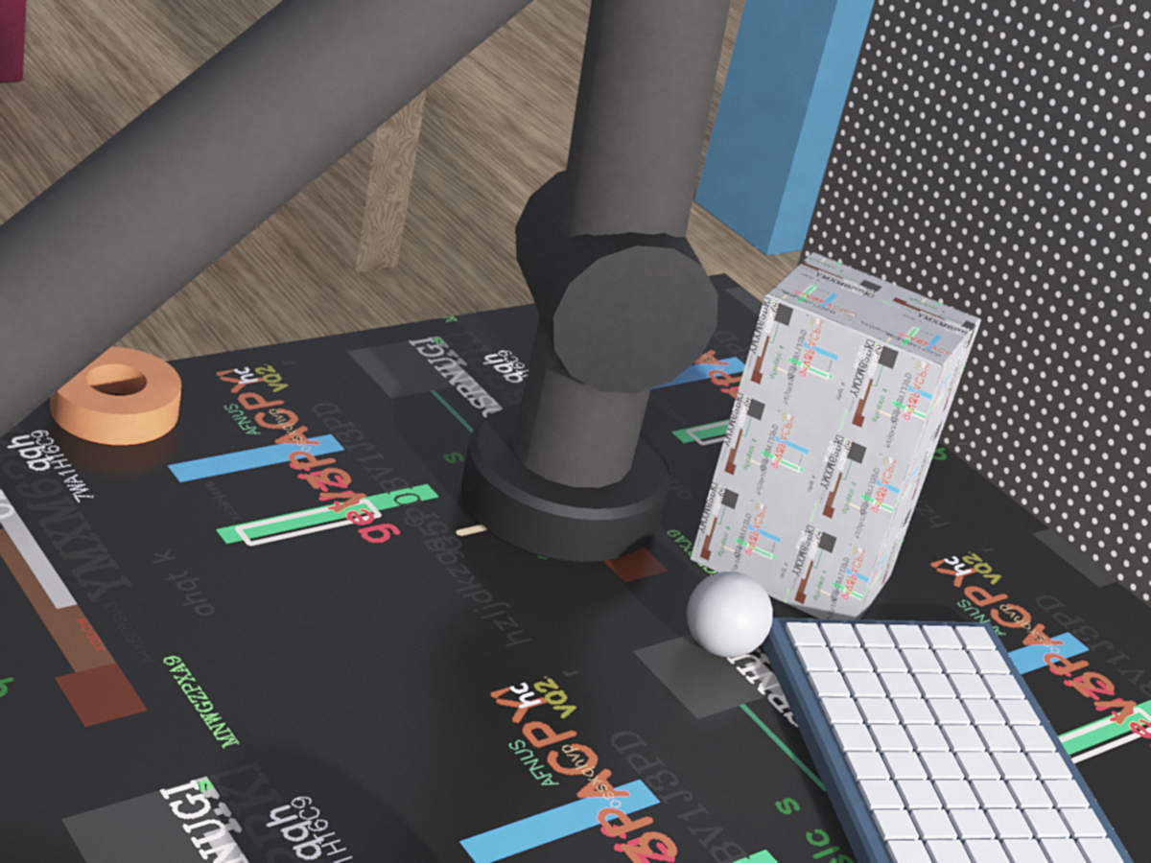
How far does the ball @ (729, 614) lie from the point of view of this shot (millimeters)? Approximately 932 mm
Camera distance of the box @ (832, 436) (millimeters)? Approximately 954 mm
How far is the surface at (81, 147) from where the picture was taken (millimeters)? Approximately 2710 mm
what is distance of the surface at (572, 454) to the camera
[millimeters] Approximately 988 mm
Depth of the surface at (931, 686) from the viewer (millimeters)? Approximately 944 mm
